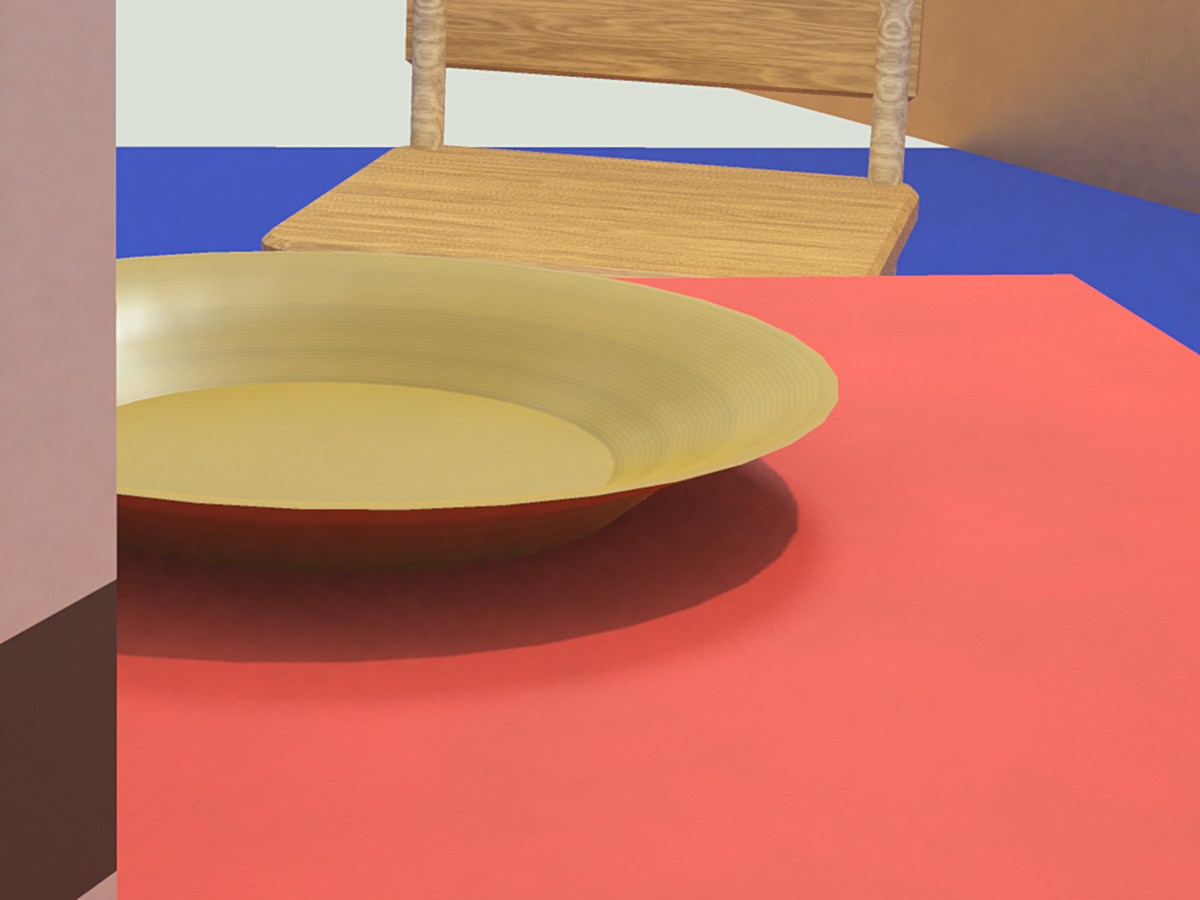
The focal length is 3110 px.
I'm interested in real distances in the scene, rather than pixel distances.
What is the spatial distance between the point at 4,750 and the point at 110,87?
45 mm

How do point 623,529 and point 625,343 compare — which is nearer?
point 623,529

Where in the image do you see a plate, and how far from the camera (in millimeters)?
[424,405], 527 millimeters

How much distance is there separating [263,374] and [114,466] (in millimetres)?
320

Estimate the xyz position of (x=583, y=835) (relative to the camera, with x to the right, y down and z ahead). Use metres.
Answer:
(-0.002, 0.045, 0.362)

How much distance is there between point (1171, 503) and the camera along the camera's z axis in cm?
50.3

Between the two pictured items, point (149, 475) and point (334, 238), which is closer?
point (149, 475)

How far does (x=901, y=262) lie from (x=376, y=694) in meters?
4.011

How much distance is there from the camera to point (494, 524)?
0.444 meters

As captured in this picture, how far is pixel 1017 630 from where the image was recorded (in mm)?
439

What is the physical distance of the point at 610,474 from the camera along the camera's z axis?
0.491m

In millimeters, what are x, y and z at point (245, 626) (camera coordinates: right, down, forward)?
(-49, 24, 427)

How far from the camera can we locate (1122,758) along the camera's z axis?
39.3cm

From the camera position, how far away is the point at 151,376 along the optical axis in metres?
0.529

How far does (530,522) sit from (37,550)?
0.239 meters

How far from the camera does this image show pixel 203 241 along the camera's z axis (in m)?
4.323

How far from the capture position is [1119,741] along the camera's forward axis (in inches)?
15.70

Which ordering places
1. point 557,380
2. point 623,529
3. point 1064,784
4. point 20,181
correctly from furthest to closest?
point 557,380 → point 623,529 → point 1064,784 → point 20,181
